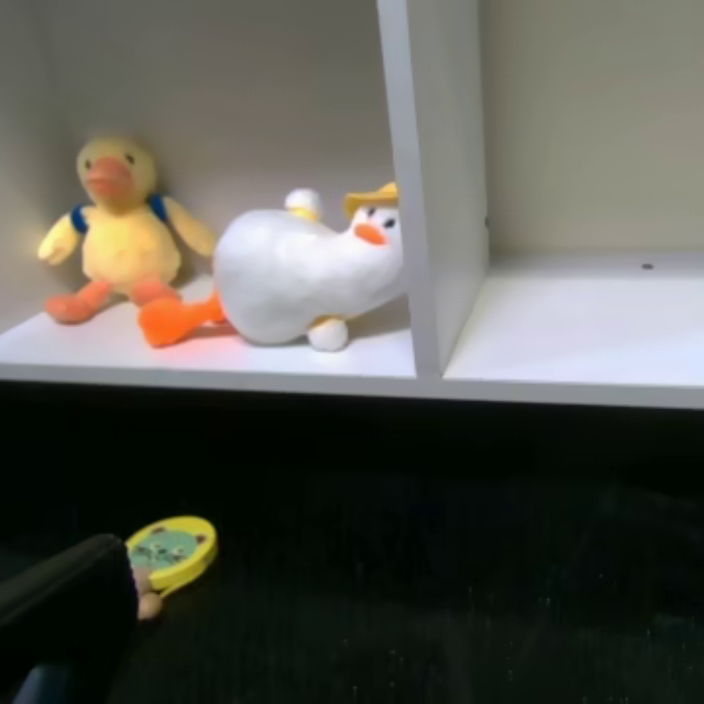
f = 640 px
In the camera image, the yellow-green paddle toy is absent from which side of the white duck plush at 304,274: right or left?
Right
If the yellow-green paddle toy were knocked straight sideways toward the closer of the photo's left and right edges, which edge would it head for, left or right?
Left
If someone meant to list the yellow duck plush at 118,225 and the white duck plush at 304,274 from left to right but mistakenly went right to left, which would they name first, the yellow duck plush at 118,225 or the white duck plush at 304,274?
The white duck plush
